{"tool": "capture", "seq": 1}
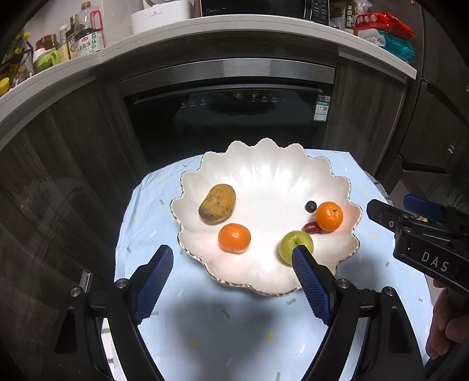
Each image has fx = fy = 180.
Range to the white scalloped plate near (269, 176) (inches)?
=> around 13.6 inches
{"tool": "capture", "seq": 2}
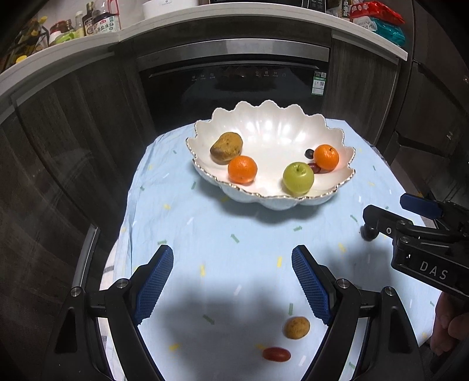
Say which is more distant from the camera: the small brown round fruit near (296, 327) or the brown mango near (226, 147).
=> the brown mango
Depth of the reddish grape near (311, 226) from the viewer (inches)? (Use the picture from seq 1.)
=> around 10.3 inches
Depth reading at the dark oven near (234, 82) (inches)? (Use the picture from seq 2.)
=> around 18.1 inches
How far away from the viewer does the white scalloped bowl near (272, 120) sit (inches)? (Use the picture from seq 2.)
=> around 14.5 inches
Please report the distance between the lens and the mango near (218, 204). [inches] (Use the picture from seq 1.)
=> around 10.9 inches
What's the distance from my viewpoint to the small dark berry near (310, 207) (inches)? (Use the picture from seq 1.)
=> around 11.6 inches
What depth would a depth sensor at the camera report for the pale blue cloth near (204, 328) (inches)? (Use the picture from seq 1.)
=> around 7.5 inches
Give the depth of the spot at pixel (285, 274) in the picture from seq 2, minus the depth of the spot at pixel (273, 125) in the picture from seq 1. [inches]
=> -11.1 inches
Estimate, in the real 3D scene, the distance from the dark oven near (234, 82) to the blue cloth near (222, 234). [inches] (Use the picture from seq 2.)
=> around 17.8 inches
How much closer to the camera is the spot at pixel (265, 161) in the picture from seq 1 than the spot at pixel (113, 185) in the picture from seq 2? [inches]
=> 2.6 inches
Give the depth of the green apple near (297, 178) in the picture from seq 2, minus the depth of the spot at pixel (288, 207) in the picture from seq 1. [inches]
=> -2.6 inches
